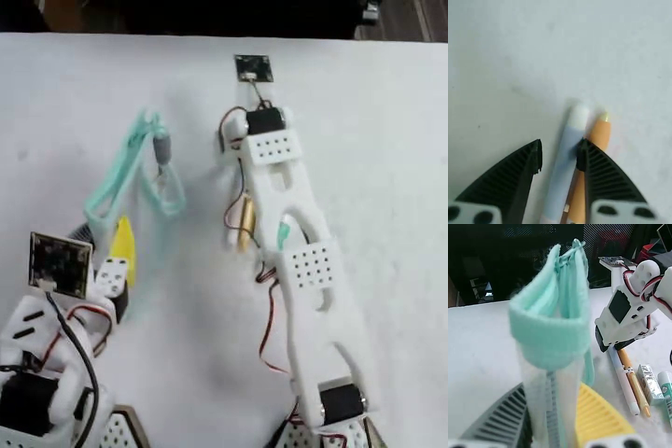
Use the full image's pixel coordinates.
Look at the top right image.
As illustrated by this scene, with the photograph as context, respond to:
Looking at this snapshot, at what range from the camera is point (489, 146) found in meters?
0.141

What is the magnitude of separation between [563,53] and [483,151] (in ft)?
0.276

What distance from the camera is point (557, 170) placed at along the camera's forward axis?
13.7cm

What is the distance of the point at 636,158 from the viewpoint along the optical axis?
5.32 inches

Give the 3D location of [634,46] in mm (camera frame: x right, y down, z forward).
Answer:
(44, -39, 128)

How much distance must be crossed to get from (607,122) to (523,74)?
61 mm

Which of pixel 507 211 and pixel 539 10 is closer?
pixel 507 211

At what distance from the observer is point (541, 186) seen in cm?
14.1

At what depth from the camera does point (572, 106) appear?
0.135m

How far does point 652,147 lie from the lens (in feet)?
0.441

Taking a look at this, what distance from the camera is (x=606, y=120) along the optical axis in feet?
0.436

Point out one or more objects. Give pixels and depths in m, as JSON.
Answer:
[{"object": "white pen", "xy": [569, 149], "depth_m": 0.135}, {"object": "orange pen", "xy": [598, 135], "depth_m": 0.133}]

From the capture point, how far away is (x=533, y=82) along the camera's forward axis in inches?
5.30

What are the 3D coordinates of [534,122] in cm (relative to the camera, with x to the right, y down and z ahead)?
(-1.7, 0.7, 13.8)

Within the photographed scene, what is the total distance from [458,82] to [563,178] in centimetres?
9.3

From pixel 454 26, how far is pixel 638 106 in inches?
5.01

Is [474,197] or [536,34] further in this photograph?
[536,34]
